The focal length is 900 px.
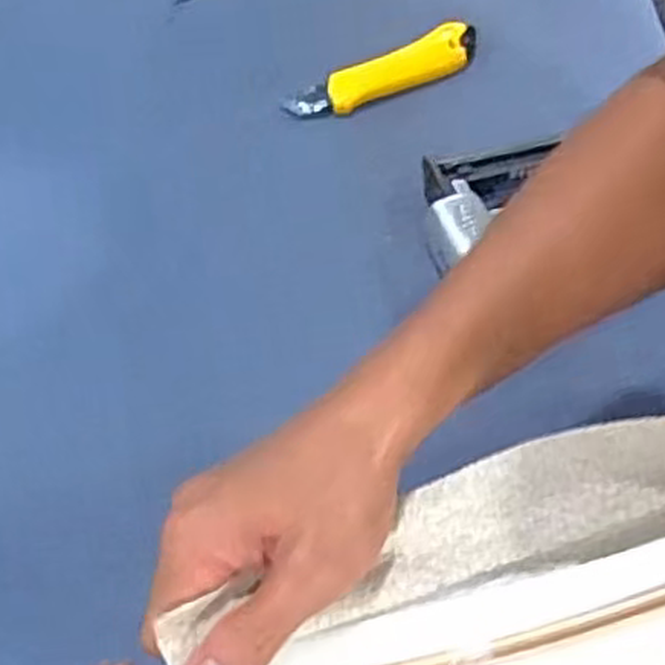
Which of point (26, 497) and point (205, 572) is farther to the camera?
point (26, 497)

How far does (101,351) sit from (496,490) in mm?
354

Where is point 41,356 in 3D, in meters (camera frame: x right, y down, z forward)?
(-0.195, 0.018, 0.620)

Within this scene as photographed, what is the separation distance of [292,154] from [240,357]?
0.525 feet

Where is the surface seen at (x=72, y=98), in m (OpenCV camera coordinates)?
(-0.195, -0.174, 0.706)

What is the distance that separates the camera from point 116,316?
2.091ft

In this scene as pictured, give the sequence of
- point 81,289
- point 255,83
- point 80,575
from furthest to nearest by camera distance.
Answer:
point 255,83 > point 81,289 > point 80,575

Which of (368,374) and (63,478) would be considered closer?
(368,374)

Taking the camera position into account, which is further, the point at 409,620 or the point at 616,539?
the point at 616,539

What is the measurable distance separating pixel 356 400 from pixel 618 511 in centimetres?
13.5

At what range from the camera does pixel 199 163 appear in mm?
686

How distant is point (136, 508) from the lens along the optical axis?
0.587 meters

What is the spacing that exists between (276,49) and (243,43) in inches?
1.06

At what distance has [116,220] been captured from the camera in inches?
26.17

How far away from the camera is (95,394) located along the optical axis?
24.43 inches

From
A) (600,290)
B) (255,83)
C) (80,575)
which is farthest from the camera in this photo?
(255,83)

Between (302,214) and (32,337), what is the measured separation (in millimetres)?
207

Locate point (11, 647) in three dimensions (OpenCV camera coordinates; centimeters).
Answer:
(-19.1, 18.9, 53.9)

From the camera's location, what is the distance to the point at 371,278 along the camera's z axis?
0.649 m

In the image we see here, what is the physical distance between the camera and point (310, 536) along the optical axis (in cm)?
30.8

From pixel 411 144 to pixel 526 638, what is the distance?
17.04 inches

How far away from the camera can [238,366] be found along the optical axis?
0.642 metres

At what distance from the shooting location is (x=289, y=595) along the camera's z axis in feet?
0.994
